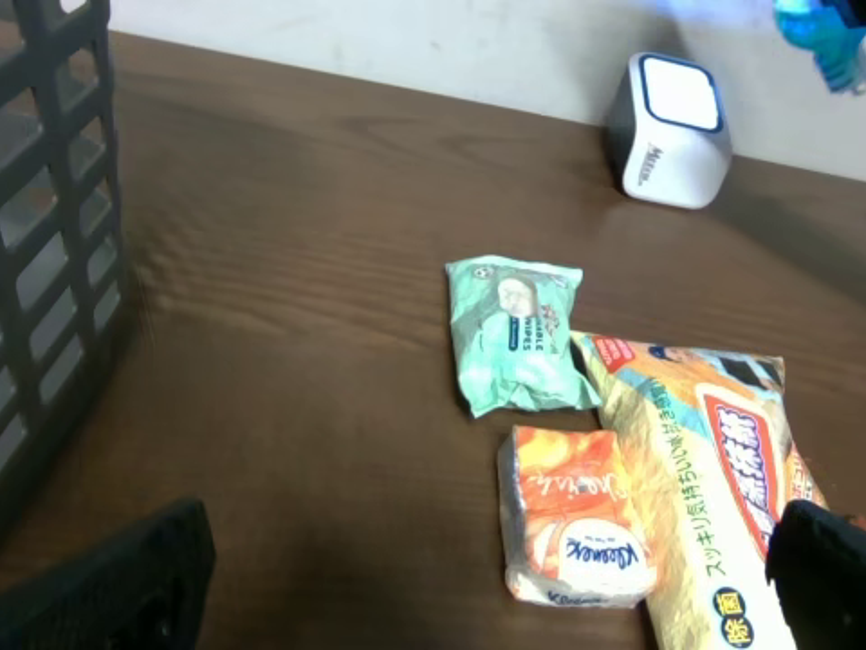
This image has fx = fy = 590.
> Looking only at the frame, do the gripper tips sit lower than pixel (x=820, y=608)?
No
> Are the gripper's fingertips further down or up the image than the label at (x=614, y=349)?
Down
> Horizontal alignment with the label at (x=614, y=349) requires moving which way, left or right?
Right
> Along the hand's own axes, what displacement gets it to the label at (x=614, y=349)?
Right by 0.069 m, down by 0.078 m and forward by 0.208 m
